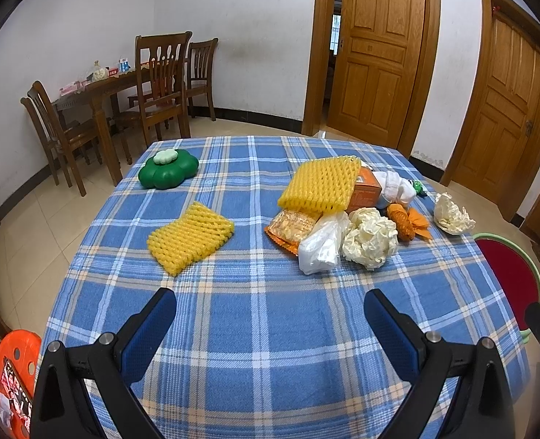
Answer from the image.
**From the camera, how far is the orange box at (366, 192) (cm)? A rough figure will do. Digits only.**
24

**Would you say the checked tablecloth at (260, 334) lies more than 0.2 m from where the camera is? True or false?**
false

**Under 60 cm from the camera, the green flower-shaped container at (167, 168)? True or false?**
true

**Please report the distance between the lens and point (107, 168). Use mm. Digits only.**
1482

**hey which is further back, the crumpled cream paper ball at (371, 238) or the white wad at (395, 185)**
white wad

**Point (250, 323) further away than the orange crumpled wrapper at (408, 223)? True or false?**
false

